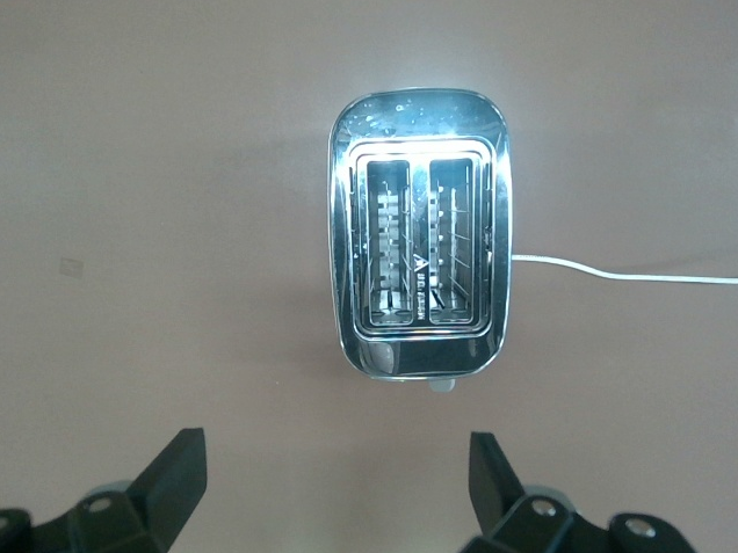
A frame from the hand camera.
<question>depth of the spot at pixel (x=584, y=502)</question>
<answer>24.2 in.</answer>
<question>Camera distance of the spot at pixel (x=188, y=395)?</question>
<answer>23.6 in.</answer>
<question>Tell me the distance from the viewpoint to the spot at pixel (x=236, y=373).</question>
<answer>23.3 in.</answer>
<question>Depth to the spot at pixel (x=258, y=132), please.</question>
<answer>21.5 in.</answer>
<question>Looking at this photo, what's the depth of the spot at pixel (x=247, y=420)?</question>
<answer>23.7 in.</answer>
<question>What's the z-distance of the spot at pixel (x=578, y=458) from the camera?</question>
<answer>23.8 in.</answer>
